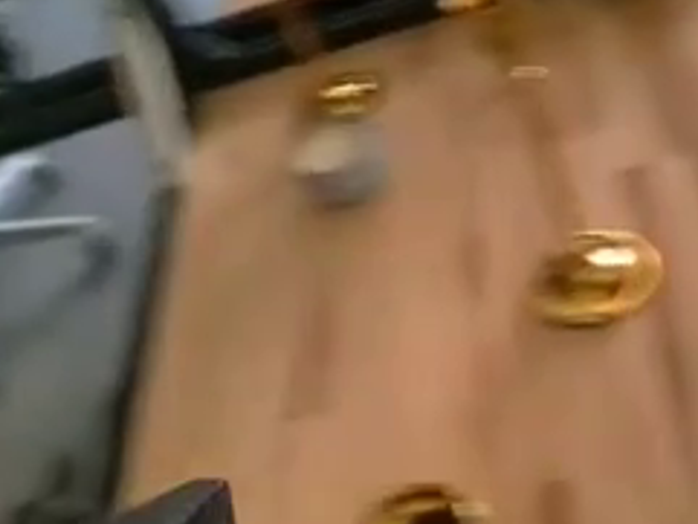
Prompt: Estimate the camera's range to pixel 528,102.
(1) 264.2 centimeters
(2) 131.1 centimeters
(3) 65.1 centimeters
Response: 3

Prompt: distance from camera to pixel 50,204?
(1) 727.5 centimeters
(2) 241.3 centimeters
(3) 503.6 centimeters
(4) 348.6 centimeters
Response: 2

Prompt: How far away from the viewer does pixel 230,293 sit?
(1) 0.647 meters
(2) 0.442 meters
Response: 1

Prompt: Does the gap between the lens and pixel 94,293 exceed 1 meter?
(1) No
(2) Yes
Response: 2

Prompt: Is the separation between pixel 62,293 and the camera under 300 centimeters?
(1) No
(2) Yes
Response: 2

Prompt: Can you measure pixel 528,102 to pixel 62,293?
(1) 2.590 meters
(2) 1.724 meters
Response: 2

